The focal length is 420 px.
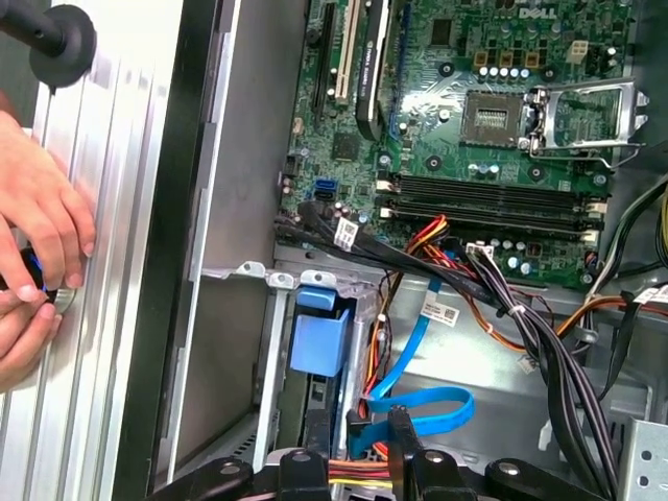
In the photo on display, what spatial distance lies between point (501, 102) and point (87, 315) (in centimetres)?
42.1

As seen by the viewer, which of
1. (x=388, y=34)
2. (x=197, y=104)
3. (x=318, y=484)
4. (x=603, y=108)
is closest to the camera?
(x=318, y=484)

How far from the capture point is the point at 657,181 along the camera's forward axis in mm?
294

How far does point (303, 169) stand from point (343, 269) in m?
0.089

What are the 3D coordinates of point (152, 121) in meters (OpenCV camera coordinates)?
(-0.173, -0.129, 0.397)

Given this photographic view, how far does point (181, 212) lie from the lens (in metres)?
0.193

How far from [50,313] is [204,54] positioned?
1.046ft

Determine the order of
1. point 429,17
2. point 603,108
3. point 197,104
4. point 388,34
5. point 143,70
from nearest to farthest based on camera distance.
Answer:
point 197,104, point 388,34, point 603,108, point 429,17, point 143,70

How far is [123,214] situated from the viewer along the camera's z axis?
15.78 inches

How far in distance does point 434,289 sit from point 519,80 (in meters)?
0.173

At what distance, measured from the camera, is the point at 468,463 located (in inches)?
12.57

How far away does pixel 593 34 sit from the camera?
0.299 meters

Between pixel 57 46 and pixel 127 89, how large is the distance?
8.5 cm

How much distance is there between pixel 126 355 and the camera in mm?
397

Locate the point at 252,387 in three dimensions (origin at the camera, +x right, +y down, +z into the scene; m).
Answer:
(-0.067, 0.112, 0.348)

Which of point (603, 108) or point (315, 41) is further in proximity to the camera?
point (315, 41)

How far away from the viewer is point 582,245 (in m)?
0.297

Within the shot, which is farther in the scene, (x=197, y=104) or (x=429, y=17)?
(x=429, y=17)

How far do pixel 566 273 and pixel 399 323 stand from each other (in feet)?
0.423

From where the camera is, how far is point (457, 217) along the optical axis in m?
0.307

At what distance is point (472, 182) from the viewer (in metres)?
0.309

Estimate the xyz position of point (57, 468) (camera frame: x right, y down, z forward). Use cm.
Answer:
(-27.4, 21.3, 40.9)

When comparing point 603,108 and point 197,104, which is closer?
point 197,104
